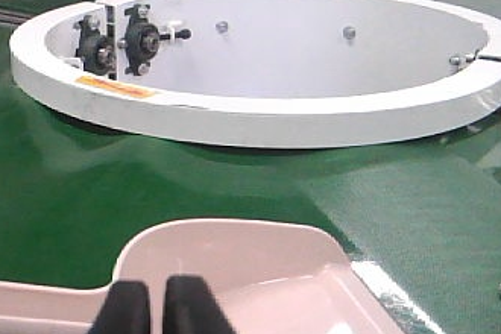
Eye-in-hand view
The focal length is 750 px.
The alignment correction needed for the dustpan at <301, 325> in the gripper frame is 81 mm to the right and 167 mm down.
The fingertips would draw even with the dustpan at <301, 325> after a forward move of 234 mm.
